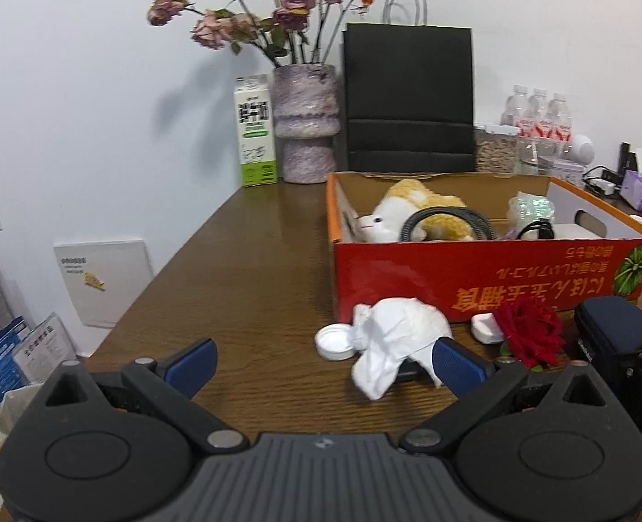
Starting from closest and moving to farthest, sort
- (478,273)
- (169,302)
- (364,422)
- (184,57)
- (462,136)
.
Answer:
(364,422)
(478,273)
(169,302)
(462,136)
(184,57)

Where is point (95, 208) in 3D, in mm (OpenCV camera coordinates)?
(-676, -154, 843)

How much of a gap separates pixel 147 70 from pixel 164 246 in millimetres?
482

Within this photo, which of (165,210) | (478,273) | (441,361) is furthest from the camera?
(165,210)

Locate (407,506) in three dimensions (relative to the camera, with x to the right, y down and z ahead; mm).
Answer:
(13, 38, 41)

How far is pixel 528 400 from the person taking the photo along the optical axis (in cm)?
8.0

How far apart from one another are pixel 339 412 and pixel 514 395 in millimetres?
124

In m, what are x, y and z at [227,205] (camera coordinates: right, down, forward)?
(-0.165, -0.097, 0.574)

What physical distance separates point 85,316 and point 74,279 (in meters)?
0.160

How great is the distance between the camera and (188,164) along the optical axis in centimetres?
77.7

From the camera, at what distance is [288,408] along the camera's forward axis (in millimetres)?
188

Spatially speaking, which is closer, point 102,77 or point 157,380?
point 157,380

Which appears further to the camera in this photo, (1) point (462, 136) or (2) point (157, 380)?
(1) point (462, 136)

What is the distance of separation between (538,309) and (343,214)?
19.9 cm

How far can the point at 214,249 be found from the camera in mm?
404

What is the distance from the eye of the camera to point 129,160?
0.777 m

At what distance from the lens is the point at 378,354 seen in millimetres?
197

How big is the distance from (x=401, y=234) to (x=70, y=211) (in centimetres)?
103.7

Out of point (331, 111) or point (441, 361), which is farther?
point (331, 111)

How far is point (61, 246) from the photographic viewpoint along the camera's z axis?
90.1 centimetres

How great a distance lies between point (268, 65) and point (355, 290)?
64.6cm

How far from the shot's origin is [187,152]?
76.3cm

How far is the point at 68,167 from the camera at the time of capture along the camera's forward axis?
789mm
